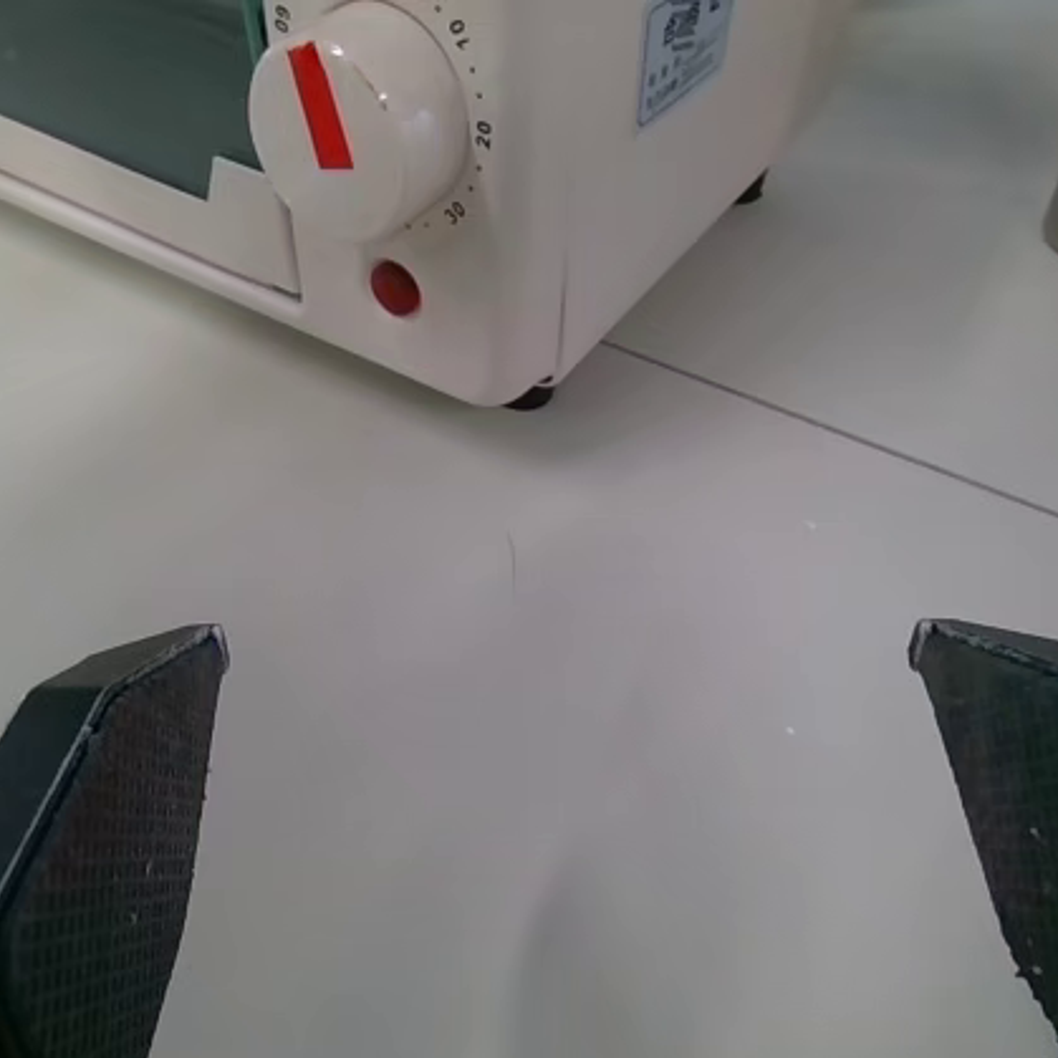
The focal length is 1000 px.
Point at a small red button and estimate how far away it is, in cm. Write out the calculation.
Location: (397, 289)
Edges: (373, 267), (418, 312)
Size in the image = √((418 − 373)² + (312 − 267)²) = 64 px
Physical size ≈ 1.3 cm
Distance from the camera = focal length × physical size / size in the image = 1000 × 1.3 / 64 = 20.3 cm
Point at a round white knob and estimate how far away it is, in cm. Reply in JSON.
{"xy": [354, 119], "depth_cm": 17.4}
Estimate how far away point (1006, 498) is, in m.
0.23
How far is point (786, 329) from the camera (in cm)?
26.8
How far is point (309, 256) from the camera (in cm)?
21.8
